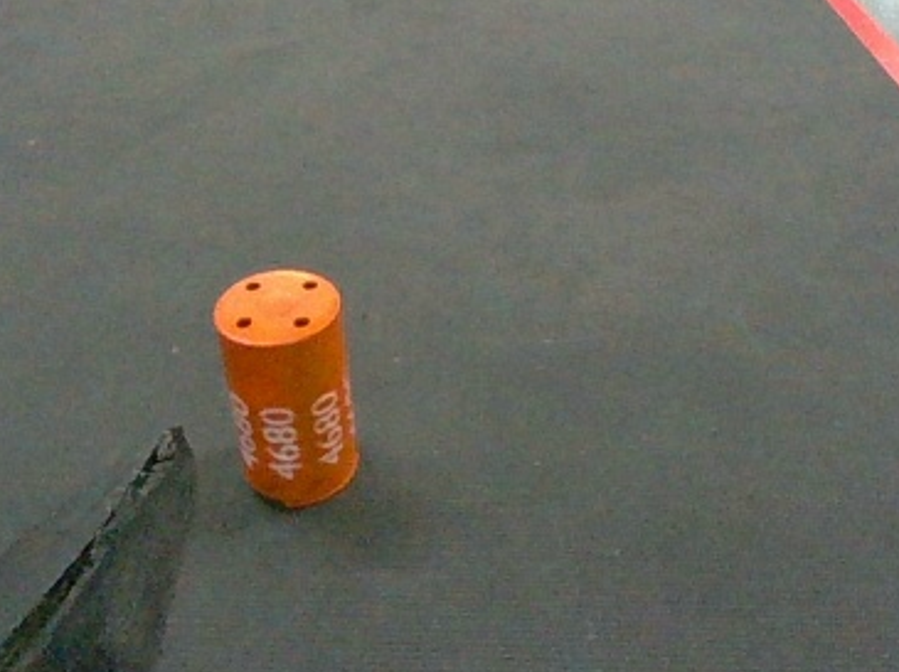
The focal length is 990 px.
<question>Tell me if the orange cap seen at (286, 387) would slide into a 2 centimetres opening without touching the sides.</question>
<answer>no</answer>
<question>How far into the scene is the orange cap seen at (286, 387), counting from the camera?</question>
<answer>about 34.3 centimetres</answer>
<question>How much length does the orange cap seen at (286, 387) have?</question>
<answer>about 9.0 centimetres</answer>
